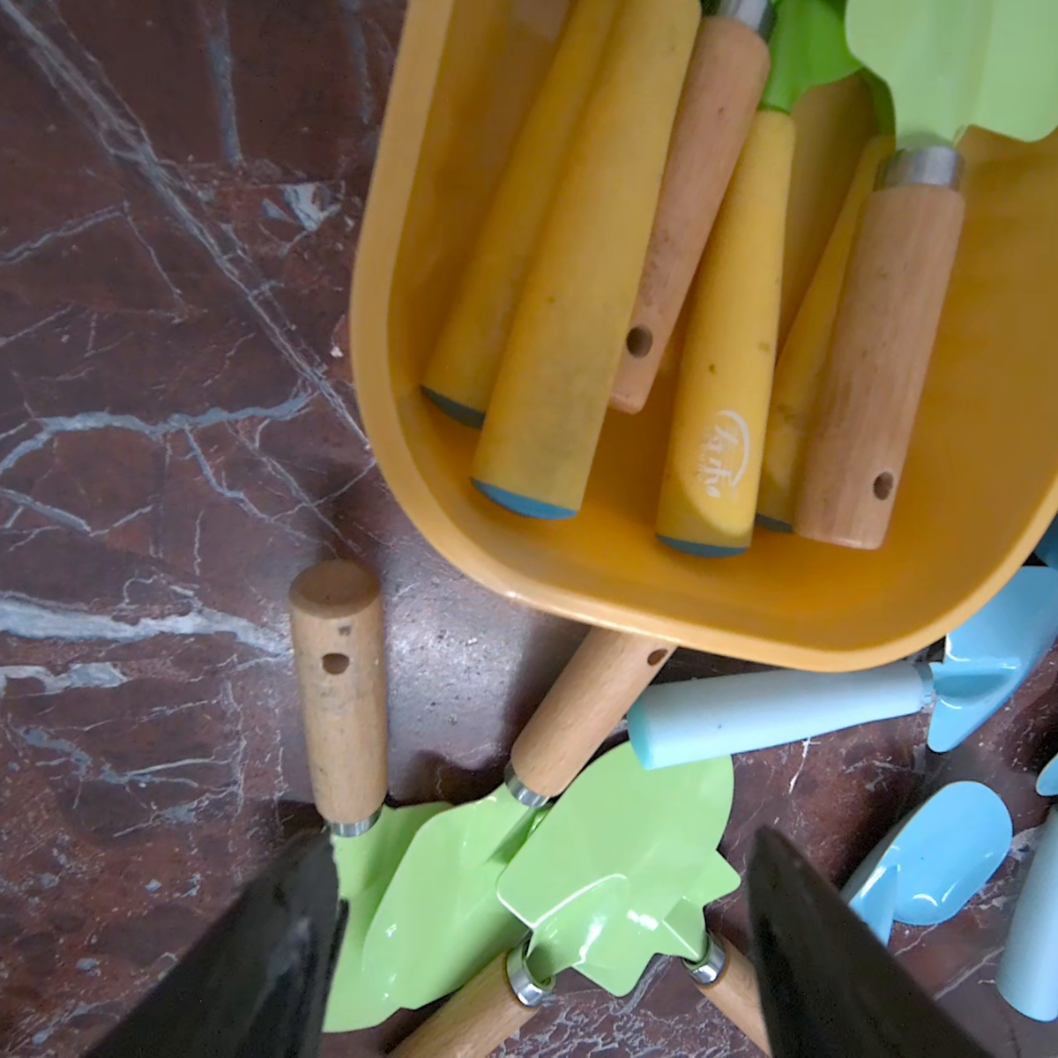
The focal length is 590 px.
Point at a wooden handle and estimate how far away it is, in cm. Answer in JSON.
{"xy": [614, 666], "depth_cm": 18.2}
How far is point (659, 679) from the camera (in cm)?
21.8
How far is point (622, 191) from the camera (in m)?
0.12
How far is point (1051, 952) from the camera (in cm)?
29.3
